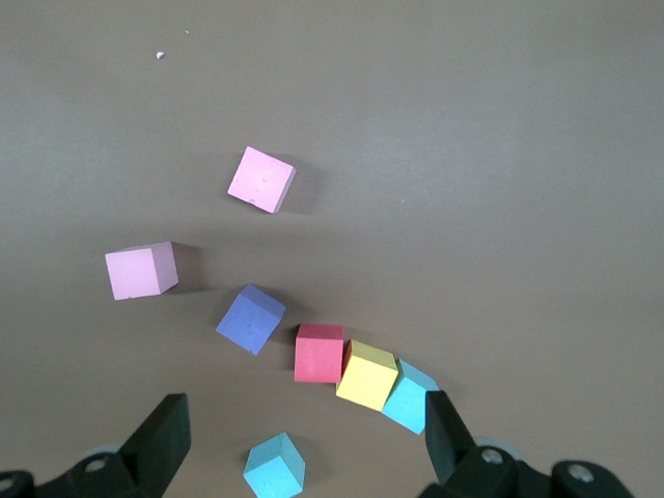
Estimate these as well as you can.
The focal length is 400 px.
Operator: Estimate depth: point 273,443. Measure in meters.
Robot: 0.581 meters.
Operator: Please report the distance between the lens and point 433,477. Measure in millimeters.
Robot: 601 millimeters.
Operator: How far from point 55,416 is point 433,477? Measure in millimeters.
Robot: 574 millimeters.
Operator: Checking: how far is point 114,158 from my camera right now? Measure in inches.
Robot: 21.3 inches.
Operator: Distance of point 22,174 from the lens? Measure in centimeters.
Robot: 54.5 centimeters.
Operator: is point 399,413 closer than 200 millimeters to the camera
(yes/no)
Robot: No.
